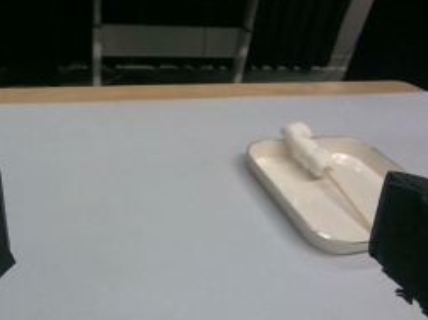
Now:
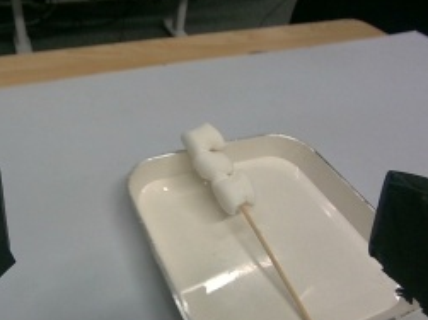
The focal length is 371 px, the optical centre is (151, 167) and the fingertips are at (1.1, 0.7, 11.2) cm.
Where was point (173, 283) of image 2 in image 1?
[293, 209]
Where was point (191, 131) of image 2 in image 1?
[289, 125]
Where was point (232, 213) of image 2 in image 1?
[319, 174]
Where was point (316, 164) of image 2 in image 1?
[376, 157]
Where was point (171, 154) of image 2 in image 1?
[272, 141]
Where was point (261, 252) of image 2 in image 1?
[341, 200]
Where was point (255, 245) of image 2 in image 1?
[336, 195]
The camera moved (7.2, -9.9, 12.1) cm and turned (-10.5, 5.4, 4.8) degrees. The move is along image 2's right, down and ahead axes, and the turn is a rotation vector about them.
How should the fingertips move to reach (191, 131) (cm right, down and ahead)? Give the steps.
Match in image 1: (289, 125)
Lens distortion: small
Corrected for the turn = (289, 125) rotated by (10.5, -5.4, -4.8) degrees = (248, 46)
Parallax in y = 46 − 131 = -85 px
Pixels from centre = 46 − 167 = -121 px
Depth = (focal length × move down − pixels from centre × move ahead) ÷ parallax = (371 × (-9.9) − (-121) × 12.1) ÷ (-85) = (-3672.9 − (-1464.1)) ÷ (-85) = -2208.8 ÷ (-85) = 26.0 cm
Right of the camera = (x − centre x) × depth ÷ focal length = (191 − 151) × 26.0 ÷ 371 = 2.8 cm
Down from the camera = (y − centre y) × depth ÷ focal length = (131 − 167) × 26.0 ÷ 371 = -2.5 cm
Offset = (right, down, depth) − fingertips = (2.8, -2.5, 26.0) − (1.1, 0.7, 11.2) = (1.7, -3.2, 14.8) cm
Would the fingertips close on that exact spot? no
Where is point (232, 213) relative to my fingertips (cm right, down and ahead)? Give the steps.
Match in image 1: (319, 174)
Lens distortion: small
Corrected for the turn = (319, 174) rotated by (10.5, -5.4, -4.8) degrees = (278, 94)
Parallax in y = 94 − 213 = -119 px
Pixels from centre = 94 − 167 = -73 px
Depth = (focal length × move down − pixels from centre × move ahead) ÷ parallax = (371 × (-9.9) − (-73) × 12.1) ÷ (-119) = (-3672.9 − (-883.3)) ÷ (-119) = -2789.6 ÷ (-119) = 23.4 cm
Right of the camera = (x − centre x) × depth ÷ focal length = (232 − 151) × 23.4 ÷ 371 = 5.1 cm
Down from the camera = (y − centre y) × depth ÷ focal length = (213 − 167) × 23.4 ÷ 371 = 2.9 cm
Offset = (right, down, depth) − fingertips = (5.1, 2.9, 23.4) − (1.1, 0.7, 11.2) = (4.0, 2.2, 12.2) cm
Would the fingertips close on that exact spot? no
